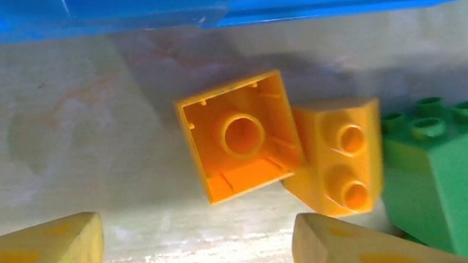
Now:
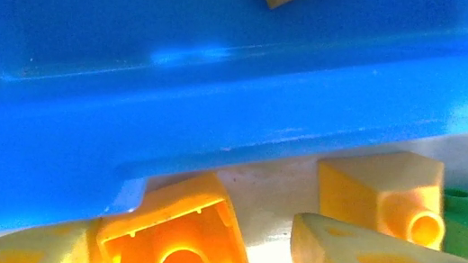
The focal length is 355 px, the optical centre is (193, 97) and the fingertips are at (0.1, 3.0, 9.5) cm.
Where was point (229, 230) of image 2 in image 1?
[279, 100]
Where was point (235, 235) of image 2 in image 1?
[284, 103]
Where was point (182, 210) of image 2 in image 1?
[242, 83]
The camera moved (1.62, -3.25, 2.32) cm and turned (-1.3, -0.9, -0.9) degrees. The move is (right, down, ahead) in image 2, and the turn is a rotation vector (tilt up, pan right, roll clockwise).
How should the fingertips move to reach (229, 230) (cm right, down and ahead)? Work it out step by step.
Same point in image 1: (279, 100)
Lens distortion: small
Corrected for the turn = (279, 100) rotated by (1.3, 0.9, 0.9) degrees = (285, 93)
Disparity in y = 93 − 230 = -137 px
Pixels from centre = 93 − 97 = -4 px
Depth = (focal length × move down − pixels from centre × move ahead) ÷ disparity = (355 × (-3.25) − (-4) × 2.32) ÷ (-137) = (-1153.75 − (-9.28)) ÷ (-137) = -1144.47 ÷ (-137) = 8.4 cm
Right of the camera = (x − centre x) × depth ÷ focal length = (229 − 193) × 8.4 ÷ 355 = 0.9 cm
Down from the camera = (y − centre y) × depth ÷ focal length = (230 − 97) × 8.4 ÷ 355 = 3.1 cm
Offset = (right, down, depth) − fingertips = (0.9, 3.1, 8.4) − (0.1, 3.0, 9.5) = (0.8, 0.1, -1.1) cm
Between the fingers? yes
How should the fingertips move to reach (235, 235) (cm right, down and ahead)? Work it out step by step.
Same point in image 1: (284, 103)
Lens distortion: small
Corrected for the turn = (284, 103) rotated by (1.3, 0.9, 0.9) degrees = (290, 96)
Disparity in y = 96 − 235 = -139 px
Pixels from centre = 96 − 97 = -1 px
Depth = (focal length × move down − pixels from centre × move ahead) ÷ disparity = (355 × (-3.25) − (-1) × 2.32) ÷ (-139) = (-1153.75 − (-2.32)) ÷ (-139) = -1151.43 ÷ (-139) = 8.3 cm
Right of the camera = (x − centre x) × depth ÷ focal length = (235 − 193) × 8.3 ÷ 355 = 1.0 cm
Down from the camera = (y − centre y) × depth ÷ focal length = (235 − 97) × 8.3 ÷ 355 = 3.2 cm
Offset = (right, down, depth) − fingertips = (1.0, 3.2, 8.3) − (0.1, 3.0, 9.5) = (0.9, 0.2, -1.2) cm
Between the fingers? yes
